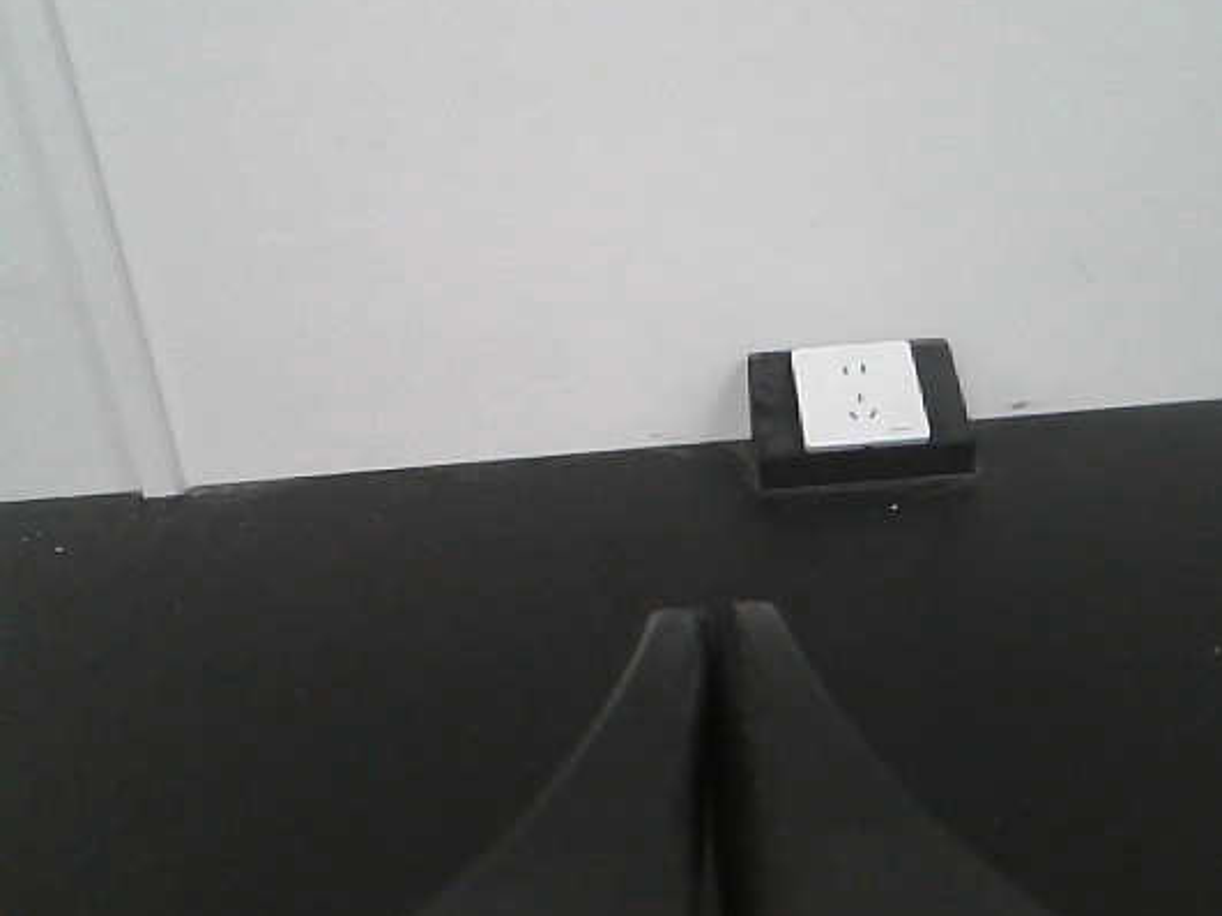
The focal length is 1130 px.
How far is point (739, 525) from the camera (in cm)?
71.6
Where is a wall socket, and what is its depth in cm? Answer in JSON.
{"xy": [861, 401], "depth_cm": 78.1}
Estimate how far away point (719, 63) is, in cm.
74.2
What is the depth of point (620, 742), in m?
0.09
